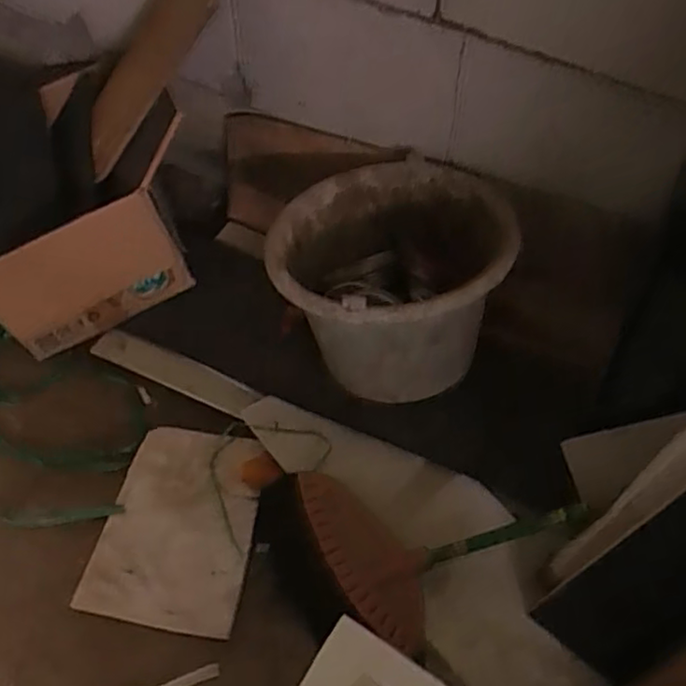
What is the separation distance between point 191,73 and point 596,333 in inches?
25.25

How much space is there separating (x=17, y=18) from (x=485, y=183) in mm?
822

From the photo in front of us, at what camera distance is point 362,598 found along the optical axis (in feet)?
2.372

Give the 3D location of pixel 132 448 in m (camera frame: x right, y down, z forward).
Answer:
(-0.268, 0.134, 0.839)

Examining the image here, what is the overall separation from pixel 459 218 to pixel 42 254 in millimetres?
511

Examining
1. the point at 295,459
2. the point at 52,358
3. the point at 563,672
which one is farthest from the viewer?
the point at 52,358

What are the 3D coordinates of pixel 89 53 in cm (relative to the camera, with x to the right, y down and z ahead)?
(-40.5, -46.2, 105.3)

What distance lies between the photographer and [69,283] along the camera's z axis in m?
0.840

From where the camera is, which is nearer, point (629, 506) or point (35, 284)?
point (629, 506)

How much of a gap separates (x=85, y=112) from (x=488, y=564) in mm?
802

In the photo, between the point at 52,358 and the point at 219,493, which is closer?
the point at 219,493

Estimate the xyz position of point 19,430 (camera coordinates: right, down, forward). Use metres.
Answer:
(-0.419, 0.113, 0.854)

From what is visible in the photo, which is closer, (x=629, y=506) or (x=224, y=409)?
(x=629, y=506)

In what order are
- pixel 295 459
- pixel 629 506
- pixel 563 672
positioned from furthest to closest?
1. pixel 295 459
2. pixel 563 672
3. pixel 629 506

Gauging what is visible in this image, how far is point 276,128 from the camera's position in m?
0.936

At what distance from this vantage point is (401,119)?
2.790 feet

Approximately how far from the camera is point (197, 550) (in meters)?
0.755

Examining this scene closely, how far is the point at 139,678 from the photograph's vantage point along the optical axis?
2.299 ft

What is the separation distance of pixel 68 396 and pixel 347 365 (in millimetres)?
389

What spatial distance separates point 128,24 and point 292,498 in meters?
0.710

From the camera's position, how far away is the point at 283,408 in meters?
0.831

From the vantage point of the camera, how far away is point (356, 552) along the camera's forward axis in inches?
29.25

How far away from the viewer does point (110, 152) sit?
2.951 ft
